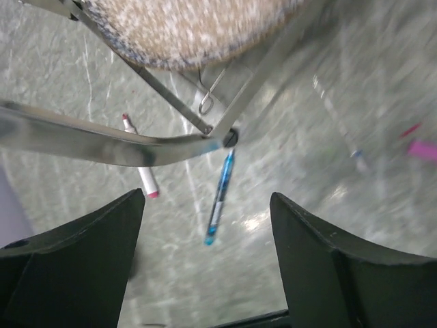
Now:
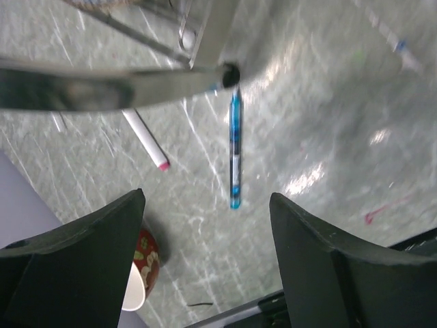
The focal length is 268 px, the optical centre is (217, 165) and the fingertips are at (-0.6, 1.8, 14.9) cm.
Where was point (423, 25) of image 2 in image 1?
[373, 144]
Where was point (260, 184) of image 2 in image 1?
[234, 229]
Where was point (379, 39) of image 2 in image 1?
[344, 145]
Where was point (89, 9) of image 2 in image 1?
[130, 63]
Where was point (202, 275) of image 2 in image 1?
[162, 297]
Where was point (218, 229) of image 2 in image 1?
[188, 259]
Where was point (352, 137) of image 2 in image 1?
[314, 208]
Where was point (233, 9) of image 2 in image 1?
[251, 97]
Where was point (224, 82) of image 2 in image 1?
[224, 142]
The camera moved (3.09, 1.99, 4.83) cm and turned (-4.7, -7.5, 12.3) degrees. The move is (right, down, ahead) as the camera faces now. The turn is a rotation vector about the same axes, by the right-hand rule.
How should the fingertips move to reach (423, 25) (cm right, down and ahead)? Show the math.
Match in image 1: (373, 144)
Lens distortion: small
With the camera's turn undone = (373, 144) rotated by (4.7, 7.5, -12.3) degrees = (415, 78)
Shift in y = 78 - 25 = 53 px
Pixels from centre = 78 - 165 = -87 px
Depth = (focal length × move down - pixels from centre × move ahead) / shift = (268 × 1.99 - (-87) × 4.83) / 53 = (533.32 - (-420.21)) / 53 = 953.53 / 53 = 18.0 cm
Right of the camera ≈ 14.0 cm
Down from the camera ≈ -9.5 cm
Offset = (right, down, depth) - fingertips = (14.0, -9.5, 18.0) - (-0.6, 1.8, 14.9) = (14.6, -11.3, 3.1) cm
Between the fingers? no
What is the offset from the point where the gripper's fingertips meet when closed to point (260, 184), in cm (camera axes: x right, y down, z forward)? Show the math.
Match in image 1: (234, 229)
Lens distortion: small
With the camera's turn undone = (234, 229) rotated by (4.7, 7.5, -12.3) degrees = (280, 198)
Shift in x = 280 - 260 = 20 px
Pixels from centre = 280 - 217 = 63 px
Depth = (focal length × move right - pixels from centre × move ahead) / shift = (268 × 3.09 - 63 × 4.83) / 20 = (828.12 - 304.29) / 20 = 523.83 / 20 = 26.2 cm
Right of the camera = (x - centre x) × depth / focal length = (260 - 217) × 26.2 / 268 = 4.2 cm
Down from the camera = (y - centre y) × depth / focal length = (184 - 165) × 26.2 / 268 = 1.9 cm
Offset = (right, down, depth) - fingertips = (4.2, 1.9, 26.2) - (-0.6, 1.8, 14.9) = (4.8, 0.1, 11.3) cm
Between the fingers? no
